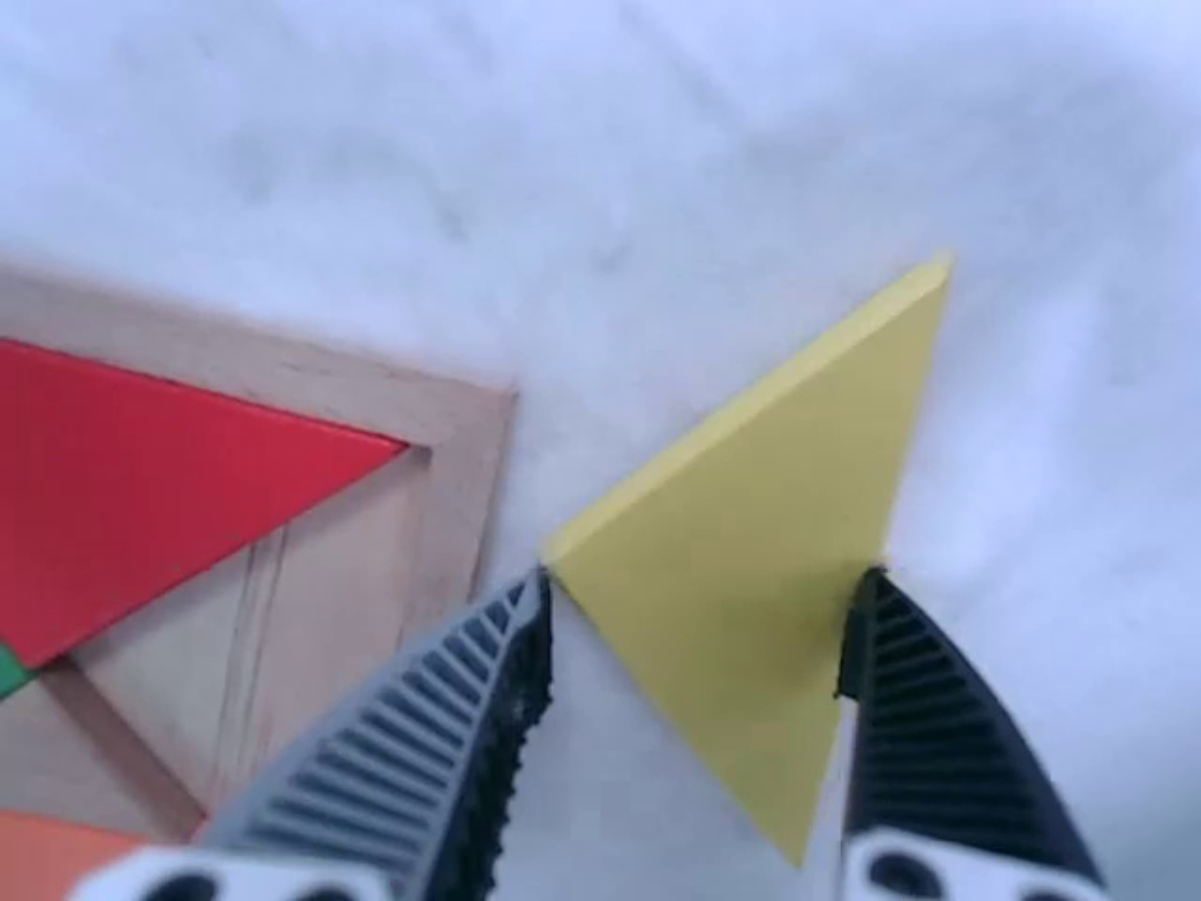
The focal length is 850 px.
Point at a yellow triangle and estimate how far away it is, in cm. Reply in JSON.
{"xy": [715, 567], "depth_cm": 11.9}
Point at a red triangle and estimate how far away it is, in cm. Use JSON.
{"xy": [139, 477], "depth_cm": 11.6}
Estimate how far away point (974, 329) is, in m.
0.115
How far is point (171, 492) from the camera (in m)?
0.117
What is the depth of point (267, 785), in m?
0.084
